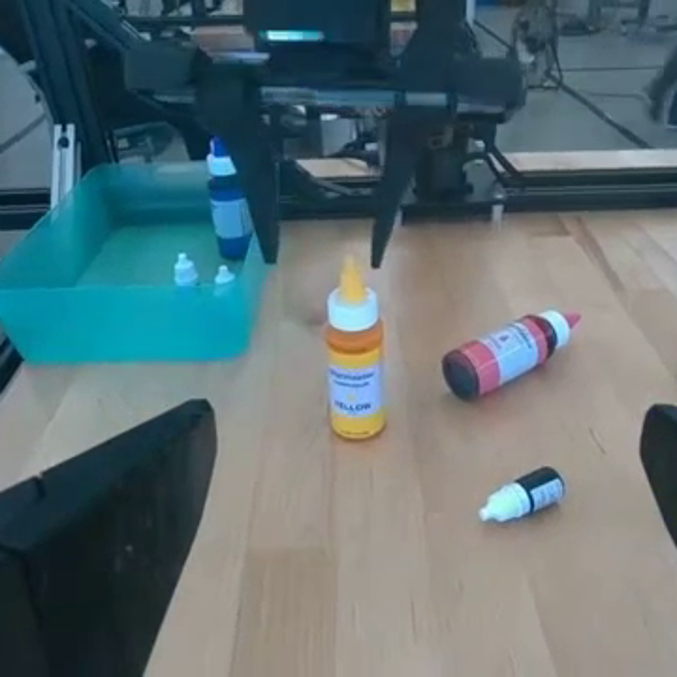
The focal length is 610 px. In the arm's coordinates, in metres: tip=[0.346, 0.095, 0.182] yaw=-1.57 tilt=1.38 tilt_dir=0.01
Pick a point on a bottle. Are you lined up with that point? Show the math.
Bottle: at (497, 358)
Going straight down, the gripper lands: below the image
Offset right in the image ≈ 0.063 m
Offset up in the image ≈ 0.248 m
Image right, in the arm's axes = (cos(yaw), sin(yaw)) = (cos(-1.57), sin(-1.57)) = (0.001, -1.000)
Image up, in the arm's axes = (-sin(yaw), cos(yaw)) = (1.000, 0.001)
Move = offset right * image right + offset up * image up = 0.063 * (0.001, -1.000) + 0.248 * (1.000, 0.001) = (0.248, -0.063) m
Goal = tip + move = (0.346, 0.095) + (0.248, -0.063) = (0.594, 0.032) m
Distance to move = sqrt(0.248^2 + (-0.063)^2) = 0.256 m
Lined up (within 0.02 m)? 0.256 >= 0.02, so no
